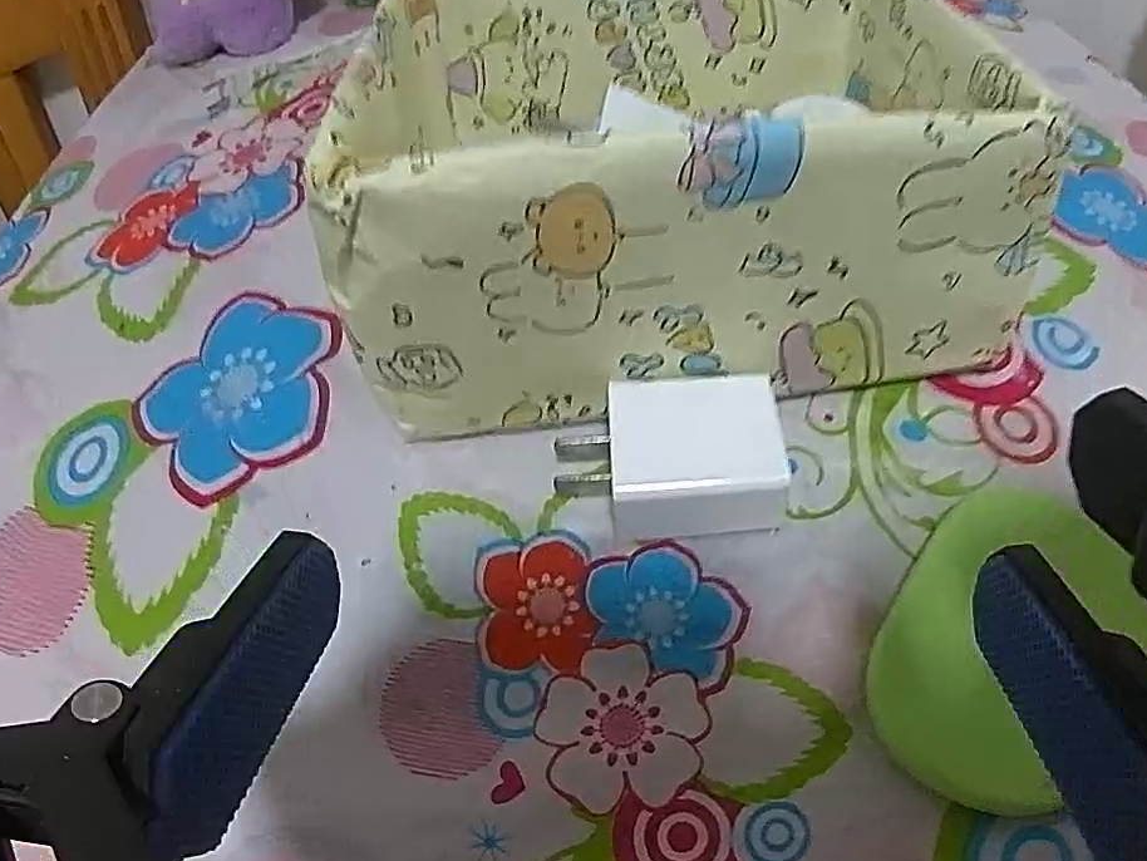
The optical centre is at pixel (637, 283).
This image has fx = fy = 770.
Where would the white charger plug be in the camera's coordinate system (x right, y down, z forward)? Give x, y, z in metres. (0.010, 0.036, 0.194)
